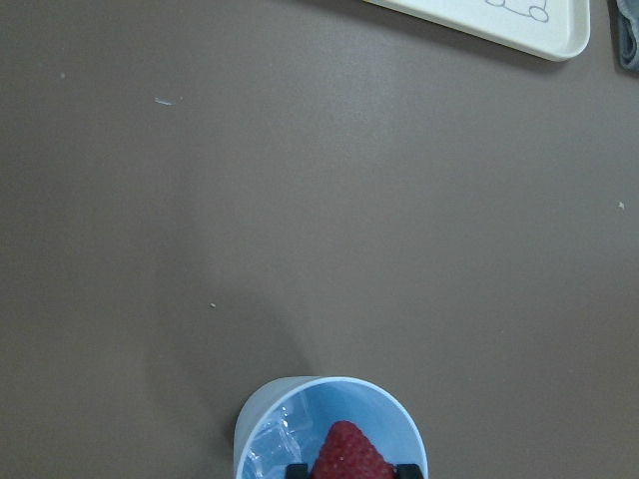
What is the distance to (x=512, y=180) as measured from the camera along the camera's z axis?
325mm

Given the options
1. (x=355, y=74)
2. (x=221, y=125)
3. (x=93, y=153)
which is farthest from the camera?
(x=355, y=74)

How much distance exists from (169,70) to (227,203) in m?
0.08

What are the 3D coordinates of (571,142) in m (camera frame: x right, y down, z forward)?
(0.188, -0.075, 0.347)

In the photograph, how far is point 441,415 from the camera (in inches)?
11.10

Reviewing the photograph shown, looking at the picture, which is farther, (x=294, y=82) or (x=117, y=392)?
(x=294, y=82)

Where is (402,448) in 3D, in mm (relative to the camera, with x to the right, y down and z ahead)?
(35, 88, 198)

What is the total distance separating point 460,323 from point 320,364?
3.78 inches

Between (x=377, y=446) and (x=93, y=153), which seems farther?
(x=93, y=153)

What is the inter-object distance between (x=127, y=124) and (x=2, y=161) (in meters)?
0.06

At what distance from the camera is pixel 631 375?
13.03 inches

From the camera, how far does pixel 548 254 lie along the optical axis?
32.5cm

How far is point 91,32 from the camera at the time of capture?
25.3cm

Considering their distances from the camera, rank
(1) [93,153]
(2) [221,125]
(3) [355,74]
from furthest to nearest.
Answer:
1. (3) [355,74]
2. (2) [221,125]
3. (1) [93,153]

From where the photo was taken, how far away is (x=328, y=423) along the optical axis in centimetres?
24.8

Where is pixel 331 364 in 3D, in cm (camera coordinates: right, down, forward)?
(0.7, 7.0, 26.6)

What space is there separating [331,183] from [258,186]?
0.05 meters

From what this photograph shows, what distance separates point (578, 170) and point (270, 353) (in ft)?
0.87

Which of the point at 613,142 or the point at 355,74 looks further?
the point at 613,142

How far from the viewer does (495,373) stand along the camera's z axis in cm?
29.8

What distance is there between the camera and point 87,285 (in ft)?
0.77

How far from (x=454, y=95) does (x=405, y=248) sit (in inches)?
4.59

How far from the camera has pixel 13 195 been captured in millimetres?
230
